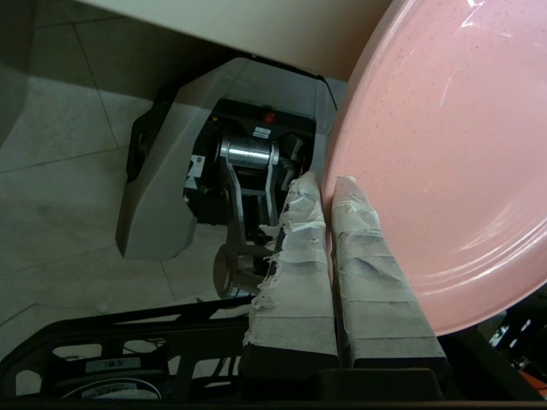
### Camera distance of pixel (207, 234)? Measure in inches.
52.4 in

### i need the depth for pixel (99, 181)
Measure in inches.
44.3 in

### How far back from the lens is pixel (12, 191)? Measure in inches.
41.7 in

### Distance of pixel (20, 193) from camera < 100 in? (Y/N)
Y

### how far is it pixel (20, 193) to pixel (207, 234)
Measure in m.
0.560 m

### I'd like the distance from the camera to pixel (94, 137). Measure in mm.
1056 mm

